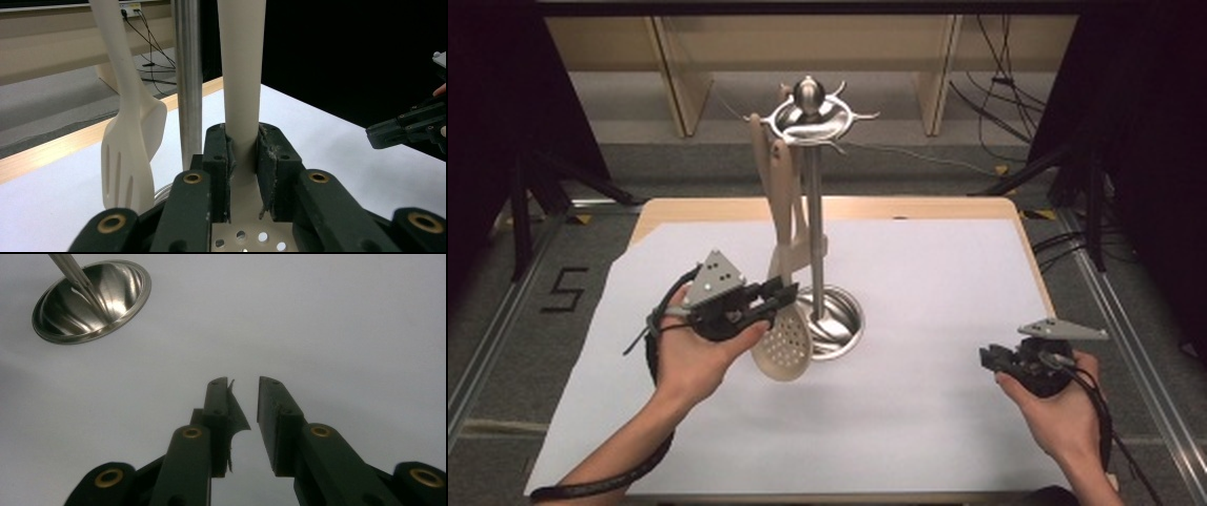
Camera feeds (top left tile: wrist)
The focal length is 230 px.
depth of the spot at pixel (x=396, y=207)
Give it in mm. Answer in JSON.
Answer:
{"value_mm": 323}
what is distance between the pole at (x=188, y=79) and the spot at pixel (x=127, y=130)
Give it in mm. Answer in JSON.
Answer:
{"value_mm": 52}
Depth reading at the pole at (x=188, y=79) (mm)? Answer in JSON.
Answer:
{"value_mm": 154}
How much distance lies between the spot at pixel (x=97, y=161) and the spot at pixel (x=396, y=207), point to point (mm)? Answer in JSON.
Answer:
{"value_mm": 456}
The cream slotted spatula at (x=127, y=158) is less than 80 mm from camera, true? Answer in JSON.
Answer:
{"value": false}
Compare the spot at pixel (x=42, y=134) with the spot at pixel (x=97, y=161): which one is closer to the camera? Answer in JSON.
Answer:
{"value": "spot at pixel (x=97, y=161)"}
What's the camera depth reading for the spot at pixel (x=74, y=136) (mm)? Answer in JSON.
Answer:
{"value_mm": 438}
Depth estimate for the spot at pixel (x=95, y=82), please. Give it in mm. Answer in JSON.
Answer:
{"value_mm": 1922}
